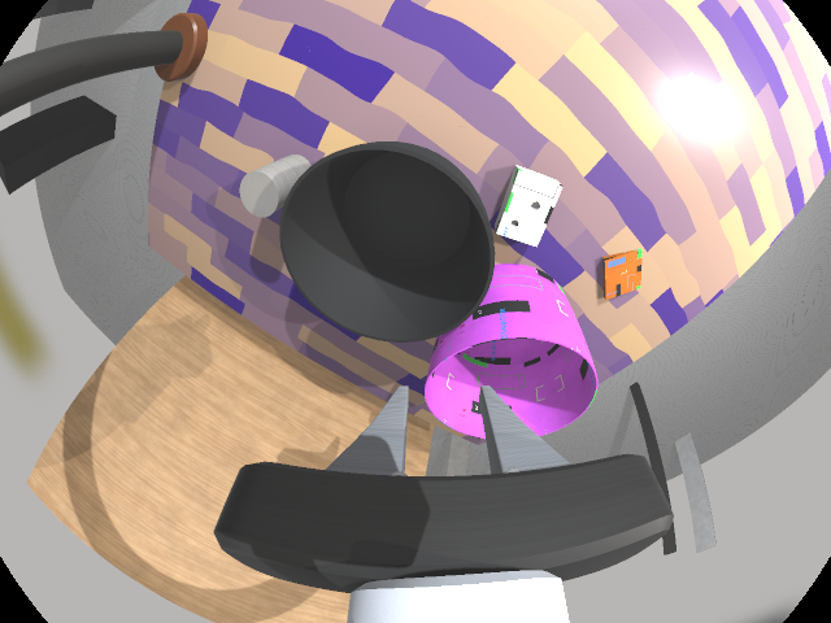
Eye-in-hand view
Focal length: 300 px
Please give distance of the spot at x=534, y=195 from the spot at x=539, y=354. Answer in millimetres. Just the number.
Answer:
216
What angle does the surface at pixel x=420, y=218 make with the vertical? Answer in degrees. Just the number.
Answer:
90
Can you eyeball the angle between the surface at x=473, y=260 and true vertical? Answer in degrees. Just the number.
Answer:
11
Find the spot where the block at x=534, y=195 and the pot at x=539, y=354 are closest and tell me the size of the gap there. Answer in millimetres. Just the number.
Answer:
31
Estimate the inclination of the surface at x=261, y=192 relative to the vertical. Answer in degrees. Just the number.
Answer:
90
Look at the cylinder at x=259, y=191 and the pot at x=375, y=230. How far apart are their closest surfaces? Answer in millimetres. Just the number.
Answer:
23
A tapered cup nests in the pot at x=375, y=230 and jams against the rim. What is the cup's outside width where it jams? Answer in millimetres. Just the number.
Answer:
160
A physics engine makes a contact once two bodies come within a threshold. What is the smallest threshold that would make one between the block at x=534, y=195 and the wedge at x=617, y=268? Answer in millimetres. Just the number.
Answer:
83
